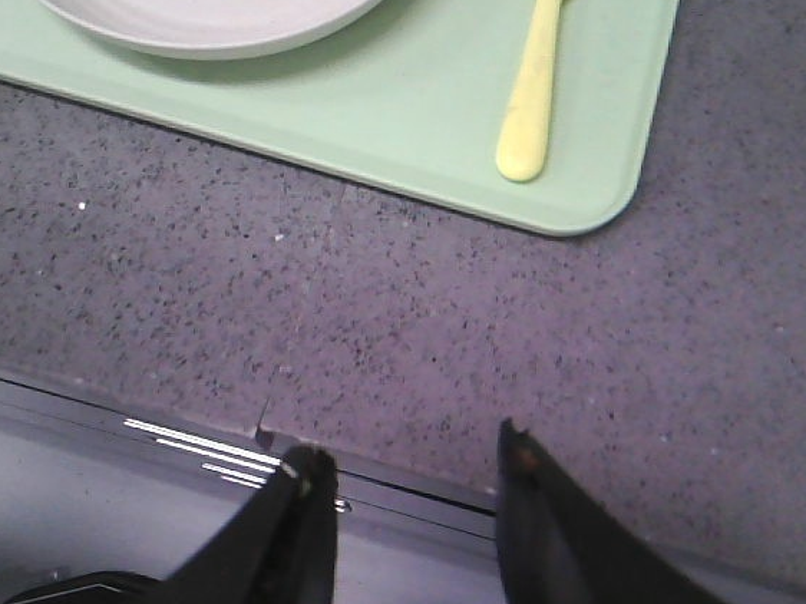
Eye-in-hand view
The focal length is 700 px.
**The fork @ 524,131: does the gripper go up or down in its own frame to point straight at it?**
Up

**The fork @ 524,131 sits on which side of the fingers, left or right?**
Right

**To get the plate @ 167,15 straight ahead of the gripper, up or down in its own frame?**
Up

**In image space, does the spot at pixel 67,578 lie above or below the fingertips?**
Below

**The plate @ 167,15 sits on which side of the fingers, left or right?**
Left

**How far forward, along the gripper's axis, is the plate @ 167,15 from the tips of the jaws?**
274 millimetres

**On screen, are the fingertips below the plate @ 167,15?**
Yes

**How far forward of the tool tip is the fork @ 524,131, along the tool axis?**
233 millimetres

